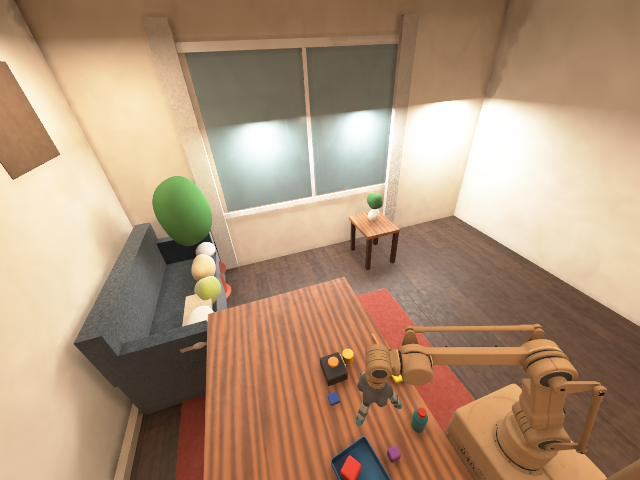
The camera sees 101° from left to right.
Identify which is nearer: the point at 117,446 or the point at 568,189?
the point at 117,446

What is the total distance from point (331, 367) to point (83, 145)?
2640 millimetres

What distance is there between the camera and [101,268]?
6.720 feet

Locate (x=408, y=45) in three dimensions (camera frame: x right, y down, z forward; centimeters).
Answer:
(89.5, -196.7, 264.9)

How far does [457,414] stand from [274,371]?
875 mm

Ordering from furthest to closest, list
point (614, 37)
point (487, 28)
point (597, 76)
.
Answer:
point (487, 28), point (597, 76), point (614, 37)

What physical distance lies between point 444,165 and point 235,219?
9.563 ft

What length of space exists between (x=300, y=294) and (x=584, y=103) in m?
3.114

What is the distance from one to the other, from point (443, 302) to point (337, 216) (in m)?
1.636

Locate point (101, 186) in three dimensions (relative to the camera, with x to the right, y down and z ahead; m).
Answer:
(-1.941, -0.475, 2.328)

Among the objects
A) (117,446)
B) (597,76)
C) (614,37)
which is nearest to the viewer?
(117,446)

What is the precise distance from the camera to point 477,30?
2.864 metres

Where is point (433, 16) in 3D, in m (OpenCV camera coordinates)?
(1.148, -2.261, 2.651)

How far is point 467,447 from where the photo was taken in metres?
1.056

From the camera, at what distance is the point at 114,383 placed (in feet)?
5.659

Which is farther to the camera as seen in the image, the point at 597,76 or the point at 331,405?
the point at 597,76

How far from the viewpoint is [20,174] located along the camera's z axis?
148.3 cm

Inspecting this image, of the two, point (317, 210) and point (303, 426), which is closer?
point (303, 426)

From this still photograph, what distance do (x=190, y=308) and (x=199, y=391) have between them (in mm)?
649

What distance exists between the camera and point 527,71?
280.4cm

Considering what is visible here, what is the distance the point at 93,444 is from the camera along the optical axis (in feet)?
5.136

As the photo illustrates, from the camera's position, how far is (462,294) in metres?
2.831

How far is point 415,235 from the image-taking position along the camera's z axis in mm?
3827
